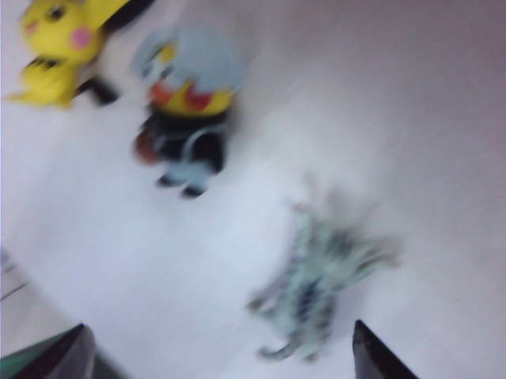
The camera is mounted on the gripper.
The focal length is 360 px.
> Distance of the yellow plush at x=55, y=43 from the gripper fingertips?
It measures 13.5 cm.
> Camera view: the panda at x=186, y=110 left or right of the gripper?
My answer: left.
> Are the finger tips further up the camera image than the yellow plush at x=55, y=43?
No.
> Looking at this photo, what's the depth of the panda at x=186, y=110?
About 12.8 cm.
